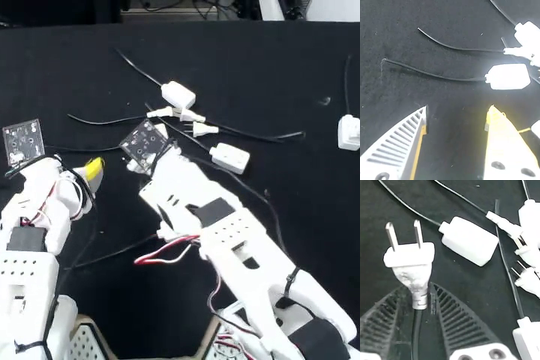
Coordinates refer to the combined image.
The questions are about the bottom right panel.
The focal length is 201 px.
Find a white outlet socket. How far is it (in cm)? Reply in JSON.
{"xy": [468, 240], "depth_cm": 19.0}
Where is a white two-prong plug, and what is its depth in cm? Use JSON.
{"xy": [409, 258], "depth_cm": 10.1}
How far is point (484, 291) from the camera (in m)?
0.20
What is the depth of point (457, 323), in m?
0.09
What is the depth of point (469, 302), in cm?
19.4
